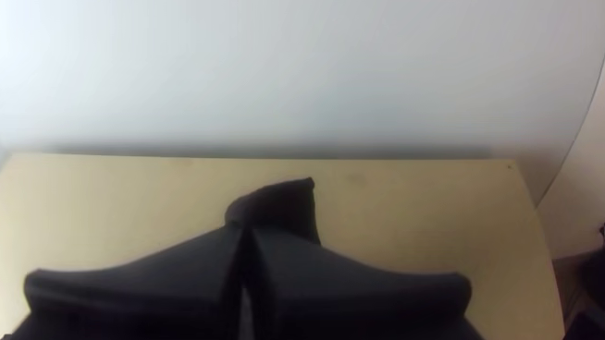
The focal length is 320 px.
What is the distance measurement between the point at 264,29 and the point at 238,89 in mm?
136

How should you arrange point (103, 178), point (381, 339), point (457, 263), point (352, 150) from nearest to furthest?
point (381, 339)
point (457, 263)
point (103, 178)
point (352, 150)

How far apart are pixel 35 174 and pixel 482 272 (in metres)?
0.900

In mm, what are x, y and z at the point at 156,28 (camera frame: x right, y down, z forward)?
(-258, -257, 490)

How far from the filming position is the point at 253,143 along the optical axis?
2.208ft

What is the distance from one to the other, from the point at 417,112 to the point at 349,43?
0.193m

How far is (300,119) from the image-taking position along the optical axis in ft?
2.024

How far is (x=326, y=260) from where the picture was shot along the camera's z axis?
0.210ft

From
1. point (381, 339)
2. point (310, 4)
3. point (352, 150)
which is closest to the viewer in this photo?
point (381, 339)

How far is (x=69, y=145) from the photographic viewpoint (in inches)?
29.44

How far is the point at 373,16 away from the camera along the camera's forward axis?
0.456m

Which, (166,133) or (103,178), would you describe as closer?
(103,178)

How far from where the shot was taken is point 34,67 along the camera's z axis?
55.3cm

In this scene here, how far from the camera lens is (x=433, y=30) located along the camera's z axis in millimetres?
461

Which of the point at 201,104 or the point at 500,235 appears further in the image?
the point at 201,104

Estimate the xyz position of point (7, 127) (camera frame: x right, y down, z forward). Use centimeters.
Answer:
(-98.8, -12.7, 72.4)

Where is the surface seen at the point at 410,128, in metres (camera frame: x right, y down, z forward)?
(0.218, -0.078, 0.609)

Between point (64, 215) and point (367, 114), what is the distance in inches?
24.17

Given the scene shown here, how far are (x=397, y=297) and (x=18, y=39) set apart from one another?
35.07 inches

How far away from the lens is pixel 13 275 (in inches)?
14.56

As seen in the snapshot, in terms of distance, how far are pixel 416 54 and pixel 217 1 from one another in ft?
1.137

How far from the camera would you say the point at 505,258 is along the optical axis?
37.5cm

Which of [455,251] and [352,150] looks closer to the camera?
[455,251]
